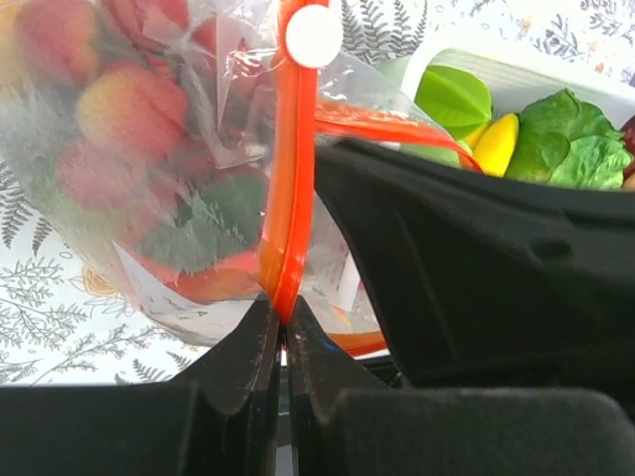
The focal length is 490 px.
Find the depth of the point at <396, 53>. 0.435 metres.
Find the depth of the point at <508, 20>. 0.496 metres.
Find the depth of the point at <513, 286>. 0.126 metres.
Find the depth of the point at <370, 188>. 0.150 metres.
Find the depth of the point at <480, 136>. 0.476 metres.
